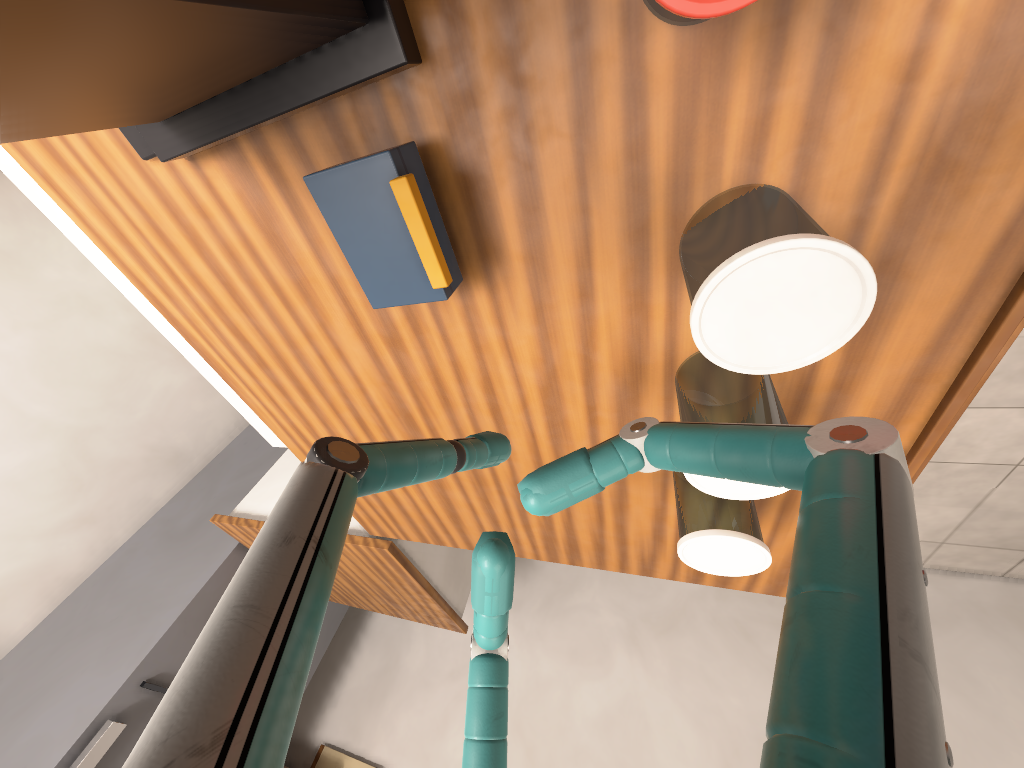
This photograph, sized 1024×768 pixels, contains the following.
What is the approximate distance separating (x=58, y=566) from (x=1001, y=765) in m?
3.946

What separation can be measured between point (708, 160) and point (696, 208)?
3.9cm

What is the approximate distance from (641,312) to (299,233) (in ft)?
1.447

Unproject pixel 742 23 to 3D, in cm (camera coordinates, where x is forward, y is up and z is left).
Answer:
(25.7, 25.6, -16.4)

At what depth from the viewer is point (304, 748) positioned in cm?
194.0

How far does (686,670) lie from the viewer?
5.900 feet

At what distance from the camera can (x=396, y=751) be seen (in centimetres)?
183.7

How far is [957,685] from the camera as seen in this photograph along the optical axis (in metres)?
1.545

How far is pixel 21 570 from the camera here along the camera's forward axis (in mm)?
1529

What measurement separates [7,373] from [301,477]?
8.219ft

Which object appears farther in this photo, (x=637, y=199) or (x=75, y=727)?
(x=75, y=727)

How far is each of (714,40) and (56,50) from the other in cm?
39.2

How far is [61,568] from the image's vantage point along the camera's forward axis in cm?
163.2

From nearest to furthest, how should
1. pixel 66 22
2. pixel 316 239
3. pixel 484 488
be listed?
pixel 66 22 → pixel 316 239 → pixel 484 488

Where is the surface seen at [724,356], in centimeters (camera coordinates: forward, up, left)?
(27.8, 2.1, -16.3)

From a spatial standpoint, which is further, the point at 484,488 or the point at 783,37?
the point at 484,488

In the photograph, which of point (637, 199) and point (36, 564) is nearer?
point (637, 199)

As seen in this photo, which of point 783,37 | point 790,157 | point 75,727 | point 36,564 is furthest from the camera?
point 36,564

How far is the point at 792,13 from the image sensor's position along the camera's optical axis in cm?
24.9

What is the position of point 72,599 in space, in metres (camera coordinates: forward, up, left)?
(1.529, -0.911, 1.857)

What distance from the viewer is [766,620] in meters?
1.870

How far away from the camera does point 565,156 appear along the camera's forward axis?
337mm

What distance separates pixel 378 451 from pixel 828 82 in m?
0.396
